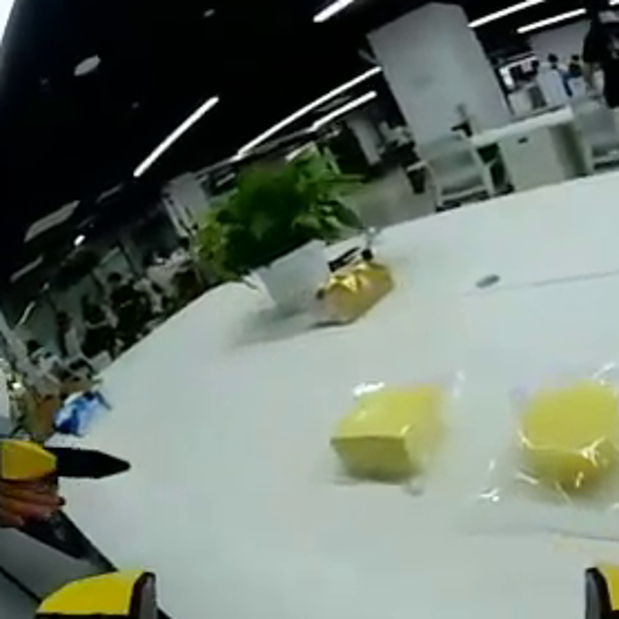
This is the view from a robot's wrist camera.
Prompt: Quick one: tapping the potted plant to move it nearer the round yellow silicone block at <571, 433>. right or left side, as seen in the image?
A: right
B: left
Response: B

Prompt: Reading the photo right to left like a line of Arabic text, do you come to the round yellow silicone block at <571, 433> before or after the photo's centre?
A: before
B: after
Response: A

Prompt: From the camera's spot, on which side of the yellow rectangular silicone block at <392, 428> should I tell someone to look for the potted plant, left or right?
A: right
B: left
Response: B

